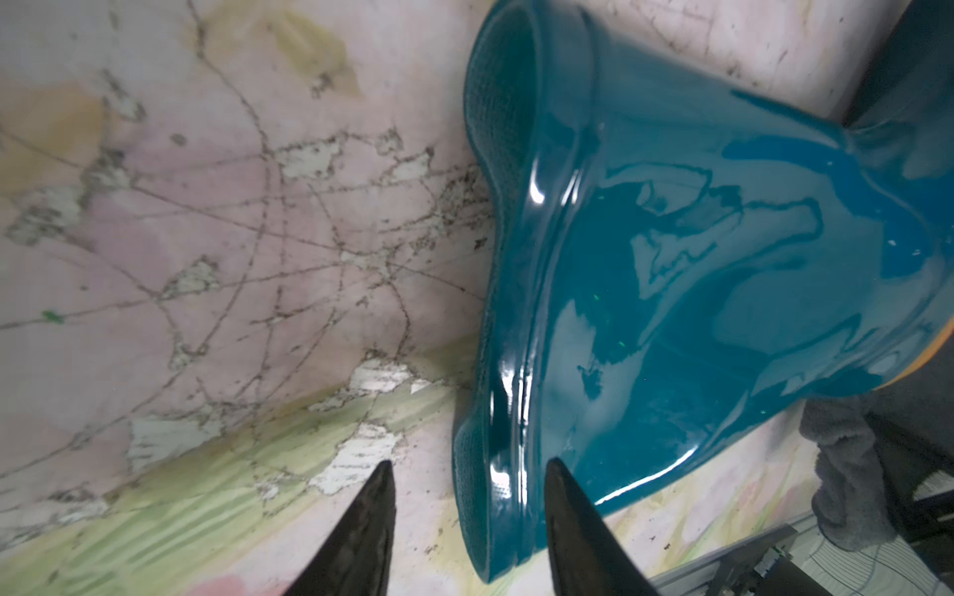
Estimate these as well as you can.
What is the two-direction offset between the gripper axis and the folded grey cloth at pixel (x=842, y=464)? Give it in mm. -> right by 290 millimetres, down by 142 millimetres
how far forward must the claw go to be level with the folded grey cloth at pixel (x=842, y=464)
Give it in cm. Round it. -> 11 centimetres
